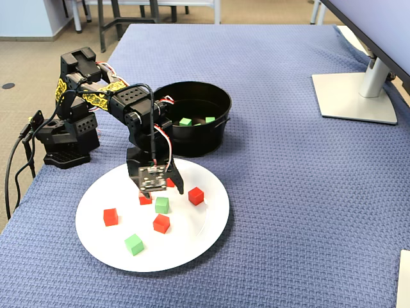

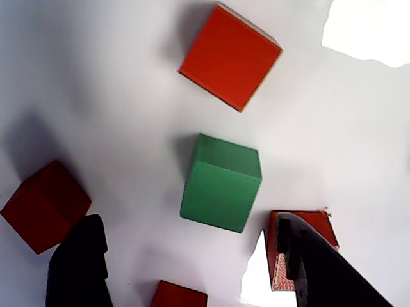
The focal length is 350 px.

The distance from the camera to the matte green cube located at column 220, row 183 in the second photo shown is 10.6 centimeters.
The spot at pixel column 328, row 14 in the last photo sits 10.2 centimeters from the camera.
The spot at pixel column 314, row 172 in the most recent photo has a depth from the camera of 12.3 centimeters.
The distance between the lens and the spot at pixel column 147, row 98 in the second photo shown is 11.3 centimeters.
